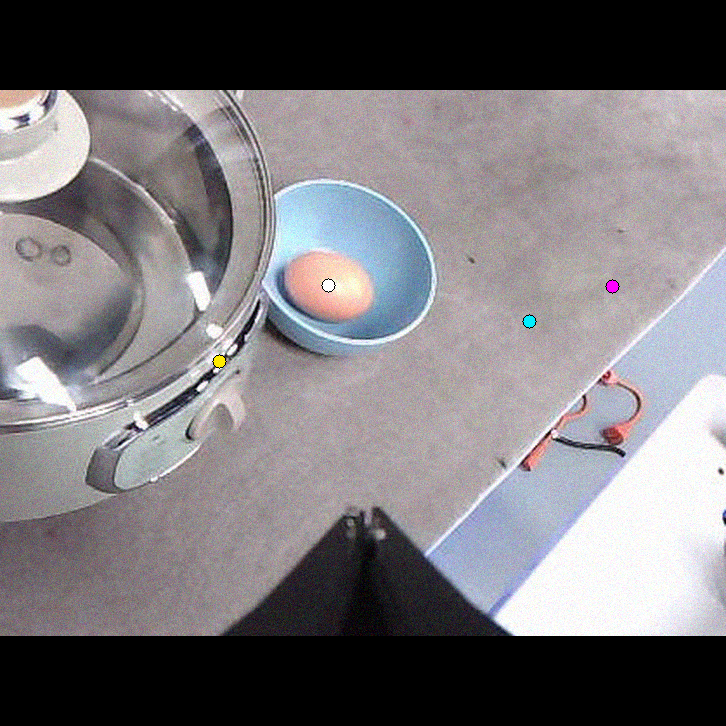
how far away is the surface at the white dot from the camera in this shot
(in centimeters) around 50.1 cm
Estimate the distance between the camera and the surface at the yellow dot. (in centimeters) around 35.5 cm
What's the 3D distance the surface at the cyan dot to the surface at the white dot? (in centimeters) around 16.7 cm
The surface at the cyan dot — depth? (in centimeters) around 58.2 cm
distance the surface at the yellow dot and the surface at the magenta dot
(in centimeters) around 38.0 cm
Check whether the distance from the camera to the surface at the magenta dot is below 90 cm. yes
